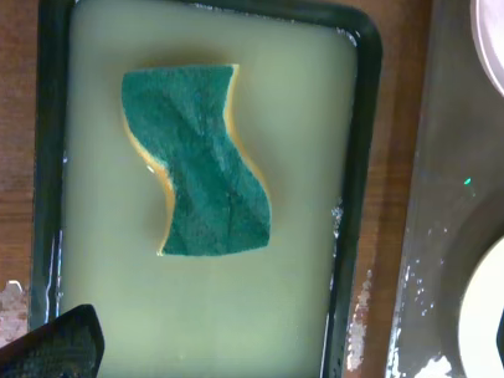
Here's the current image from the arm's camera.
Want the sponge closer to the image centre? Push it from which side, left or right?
left
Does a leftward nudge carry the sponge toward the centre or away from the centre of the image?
away from the centre
